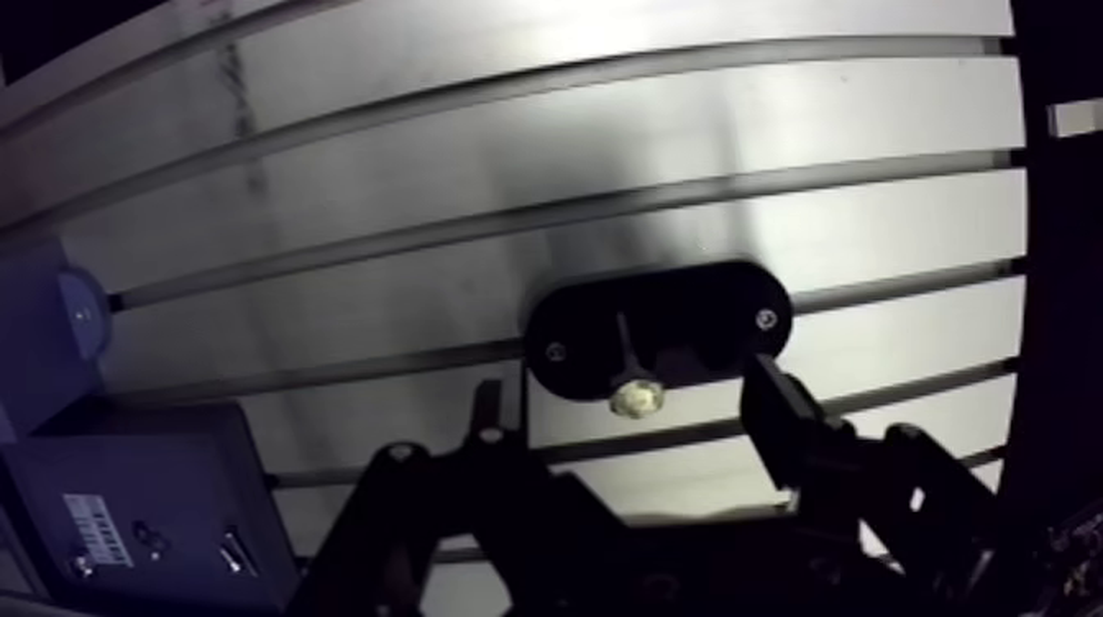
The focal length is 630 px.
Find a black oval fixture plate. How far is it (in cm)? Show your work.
Location: (691, 309)
Opposite edges: (524, 351), (792, 310)
Span in pixels = √((792 − 524)² + (351 − 310)²) = 271 px
Physical span ≈ 10.4 cm
Depth = focal length × physical span / span in pixels = 630 × 10.4 / 271 = 24.2 cm
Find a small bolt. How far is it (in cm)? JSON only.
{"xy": [767, 317], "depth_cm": 22.7}
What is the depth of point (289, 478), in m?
0.282
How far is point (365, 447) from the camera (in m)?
0.267
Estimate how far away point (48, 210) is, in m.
0.243
